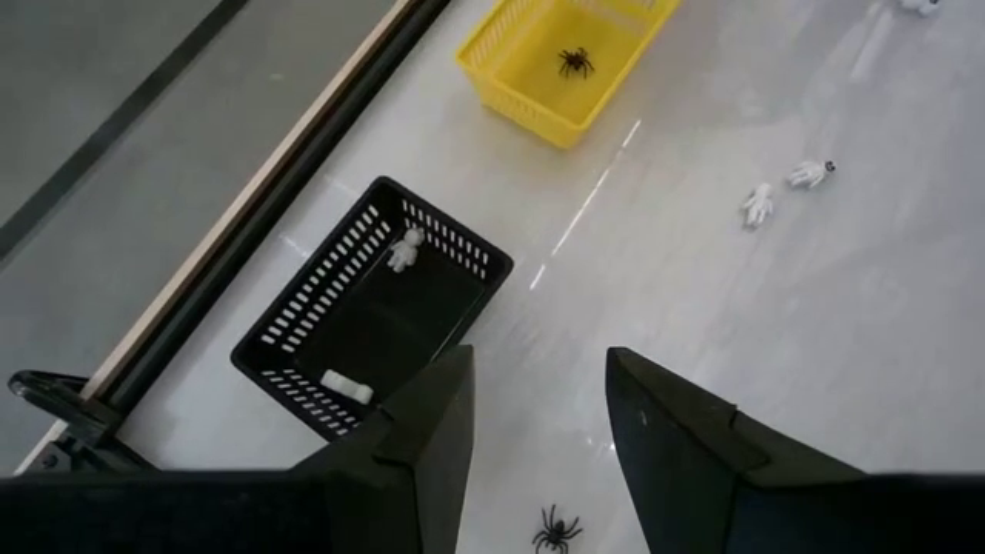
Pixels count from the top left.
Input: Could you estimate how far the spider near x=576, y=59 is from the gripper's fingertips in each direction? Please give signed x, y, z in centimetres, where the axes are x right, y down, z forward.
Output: 5.7, -20.8, 31.2
